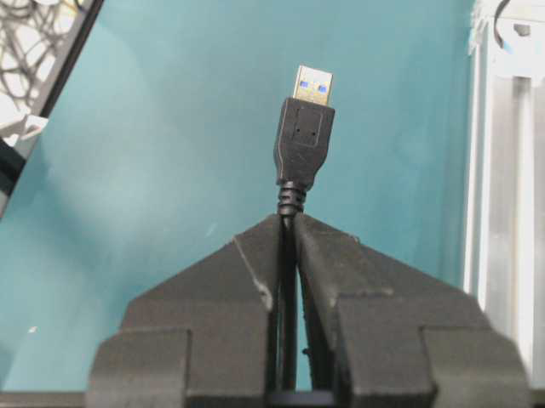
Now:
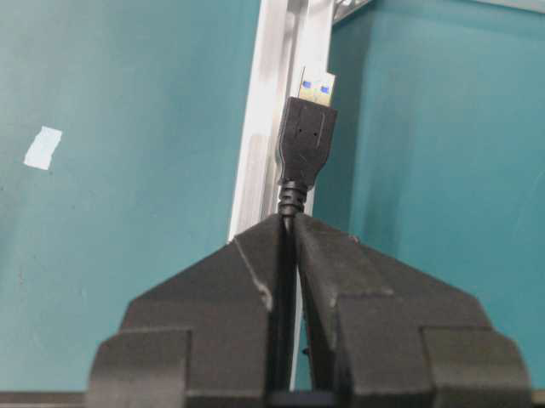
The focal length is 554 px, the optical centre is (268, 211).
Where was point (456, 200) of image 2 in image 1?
out of view
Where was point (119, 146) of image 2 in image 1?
[351, 209]
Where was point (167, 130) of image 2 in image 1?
[394, 193]
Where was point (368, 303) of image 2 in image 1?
on the gripper
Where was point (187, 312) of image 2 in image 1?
on the gripper
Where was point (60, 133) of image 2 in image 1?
hidden
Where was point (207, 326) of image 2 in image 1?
on the gripper
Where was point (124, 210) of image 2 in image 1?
hidden
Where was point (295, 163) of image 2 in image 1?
moved
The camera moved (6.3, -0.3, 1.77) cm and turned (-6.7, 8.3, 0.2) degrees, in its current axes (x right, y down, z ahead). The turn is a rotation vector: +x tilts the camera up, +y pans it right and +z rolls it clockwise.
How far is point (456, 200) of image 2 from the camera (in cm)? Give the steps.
Match in image 1: out of view, so can't triangulate
Depth: about 23.7 cm
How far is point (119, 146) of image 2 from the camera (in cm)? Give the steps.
Match in image 1: (351, 209)
Lens distortion: small
Corrected for the turn = (351, 209) rotated by (6.7, -8.3, -0.2) degrees = (270, 144)
Shift in x = 270 - 119 = 151 px
Pixels from centre = 270 - 268 = 2 px
Depth = (focal length * move right - pixels from centre * move ahead) / shift = (554 * 6.3 - 2 * 1.77) / 151 = (3490.2 - 3.54) / 151 = 3486.66 / 151 = 23.1 cm
